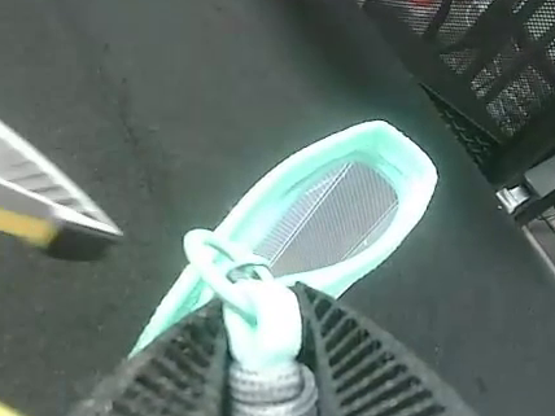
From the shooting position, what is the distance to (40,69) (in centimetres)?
40.3

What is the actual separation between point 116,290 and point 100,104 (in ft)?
0.436

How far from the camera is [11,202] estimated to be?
14.3 cm

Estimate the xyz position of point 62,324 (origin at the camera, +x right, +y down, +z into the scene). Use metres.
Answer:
(-0.115, 0.063, 0.329)

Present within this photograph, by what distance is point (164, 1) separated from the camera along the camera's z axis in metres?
0.468

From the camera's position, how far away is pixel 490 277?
43.9 centimetres

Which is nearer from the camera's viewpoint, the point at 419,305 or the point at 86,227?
the point at 86,227

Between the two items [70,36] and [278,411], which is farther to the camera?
[70,36]

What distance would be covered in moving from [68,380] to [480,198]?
0.334m

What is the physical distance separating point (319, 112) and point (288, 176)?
312 millimetres

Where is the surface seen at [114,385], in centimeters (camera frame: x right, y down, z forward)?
(-2.4, 2.7, 9.1)

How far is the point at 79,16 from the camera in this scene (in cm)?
43.5

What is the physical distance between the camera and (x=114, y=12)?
447 millimetres

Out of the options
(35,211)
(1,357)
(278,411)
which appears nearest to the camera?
(278,411)

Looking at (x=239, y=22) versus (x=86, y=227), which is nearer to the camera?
(x=86, y=227)

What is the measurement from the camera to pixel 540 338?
0.426m

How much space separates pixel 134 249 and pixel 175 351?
27.3cm

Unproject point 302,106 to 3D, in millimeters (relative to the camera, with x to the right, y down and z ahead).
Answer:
(20, -80, 460)

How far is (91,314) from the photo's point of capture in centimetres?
33.6

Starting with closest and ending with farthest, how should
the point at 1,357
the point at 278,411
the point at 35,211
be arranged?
the point at 278,411
the point at 35,211
the point at 1,357

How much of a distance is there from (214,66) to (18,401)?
0.264 meters

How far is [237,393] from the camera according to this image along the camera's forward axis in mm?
99

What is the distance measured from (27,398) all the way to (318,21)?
370 millimetres
